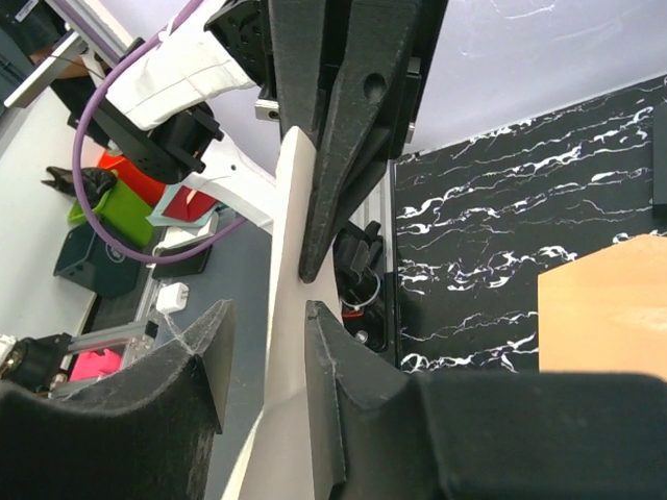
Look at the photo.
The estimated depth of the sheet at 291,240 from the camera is 6 inches.
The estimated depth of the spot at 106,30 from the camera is 26 inches.
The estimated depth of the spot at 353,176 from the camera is 8 inches.
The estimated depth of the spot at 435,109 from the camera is 31 inches.
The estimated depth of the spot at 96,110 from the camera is 16 inches.
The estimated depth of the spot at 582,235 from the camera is 23 inches.
